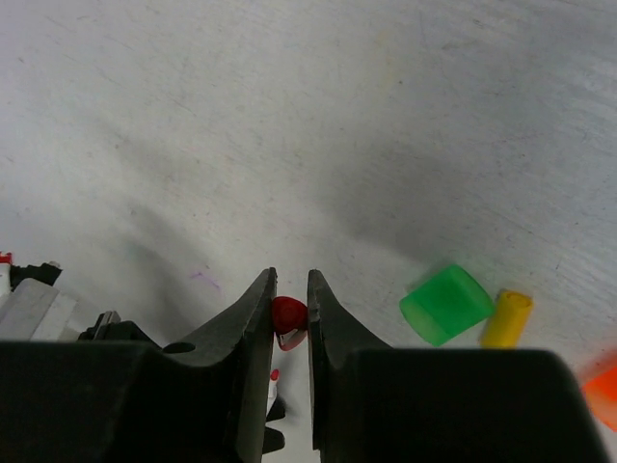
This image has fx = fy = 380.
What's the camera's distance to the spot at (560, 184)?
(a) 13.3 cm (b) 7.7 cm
a

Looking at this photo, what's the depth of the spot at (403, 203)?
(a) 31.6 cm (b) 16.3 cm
b

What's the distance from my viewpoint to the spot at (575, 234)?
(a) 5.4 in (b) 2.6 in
a

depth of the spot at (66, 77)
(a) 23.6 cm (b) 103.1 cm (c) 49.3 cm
a

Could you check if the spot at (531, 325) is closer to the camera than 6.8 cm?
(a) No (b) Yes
a

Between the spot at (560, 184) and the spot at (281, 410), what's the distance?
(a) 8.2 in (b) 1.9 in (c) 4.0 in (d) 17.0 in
a

